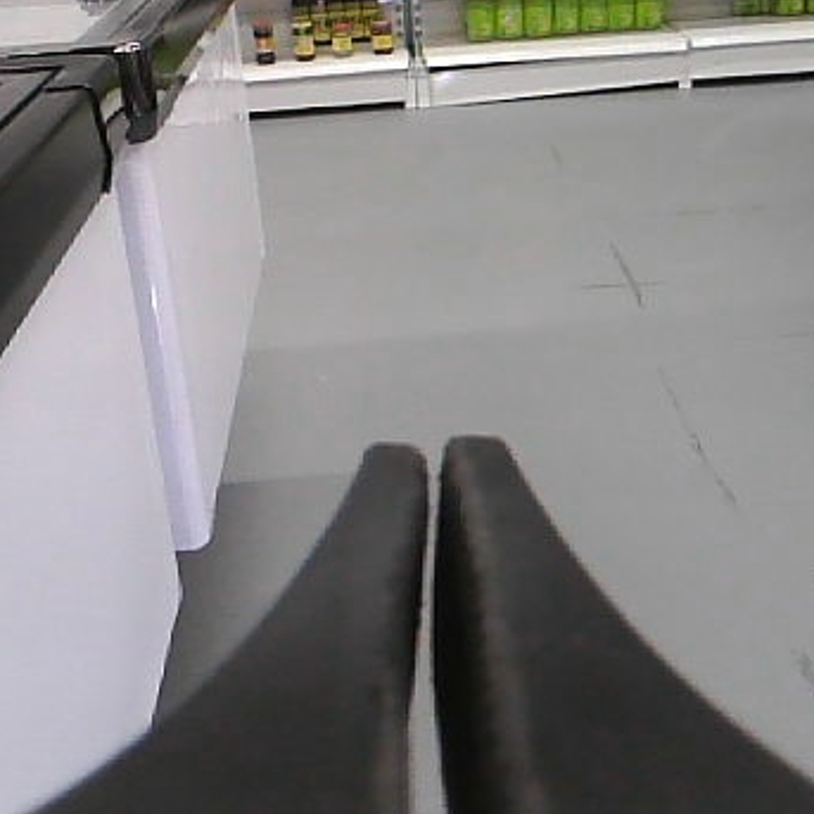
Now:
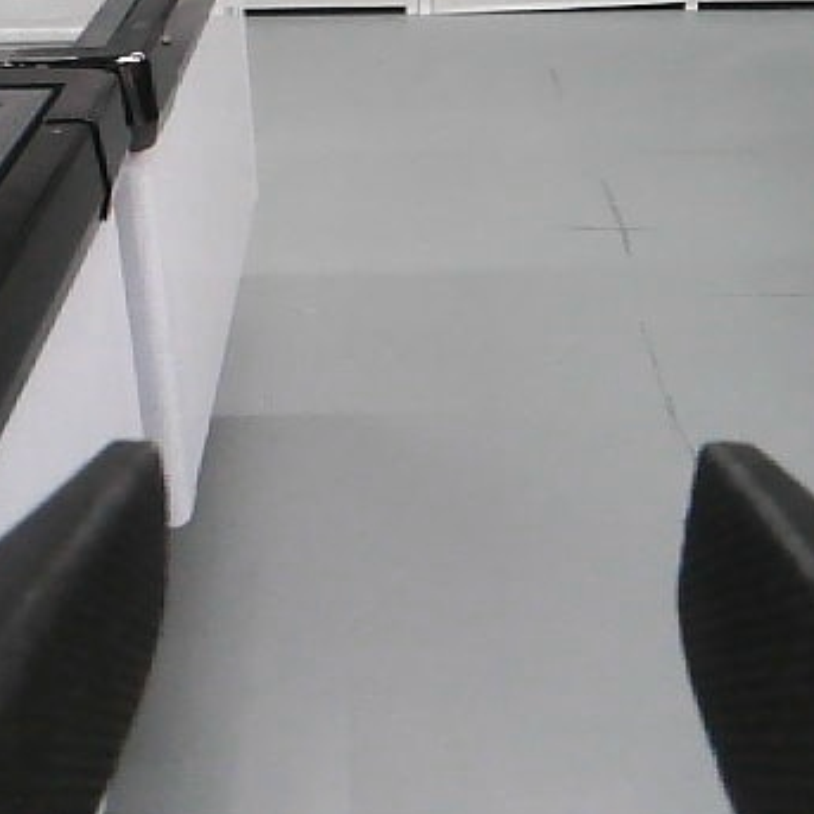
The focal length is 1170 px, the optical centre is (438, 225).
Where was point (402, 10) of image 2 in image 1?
[401, 104]
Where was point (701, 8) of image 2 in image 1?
[695, 85]
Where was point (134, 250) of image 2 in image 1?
[138, 246]
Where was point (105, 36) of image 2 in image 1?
[104, 36]
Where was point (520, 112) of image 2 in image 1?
[524, 187]
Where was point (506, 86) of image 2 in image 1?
[508, 165]
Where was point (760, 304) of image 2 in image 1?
[778, 345]
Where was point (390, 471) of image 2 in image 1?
hidden
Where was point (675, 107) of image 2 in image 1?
[677, 174]
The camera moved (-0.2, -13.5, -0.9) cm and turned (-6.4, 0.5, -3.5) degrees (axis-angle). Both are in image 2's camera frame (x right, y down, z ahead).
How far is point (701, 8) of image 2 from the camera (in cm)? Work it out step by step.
In image 1: (695, 85)
Lens distortion: small
With the camera's turn undone = (695, 85) rotated by (6.4, -0.5, 3.5) degrees = (701, -33)
Parallax in y = -33 − 8 = -41 px
Pixels from centre = -33 − 225 = -258 px
Depth = (focal length × move down − pixels from centre × move ahead) ÷ parallax = (1170 × (-13.5) − (-258) × (-0.9)) ÷ (-41) = (-15795 − 232.2) ÷ (-41) = -16027.2 ÷ (-41) = 390.9 cm
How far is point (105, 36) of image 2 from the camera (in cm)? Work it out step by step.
In image 1: (104, 36)
Lens distortion: small
With the camera's turn undone = (104, 36) rotated by (6.4, -0.5, 3.5) degrees = (101, -123)
Parallax in y = -123 − 36 = -159 px
Pixels from centre = -123 − 225 = -348 px
Depth = (focal length × move down − pixels from centre × move ahead) ÷ parallax = (1170 × (-13.5) − (-348) × (-0.9)) ÷ (-159) = (-15795 − 313.2) ÷ (-159) = -16108.2 ÷ (-159) = 101.3 cm
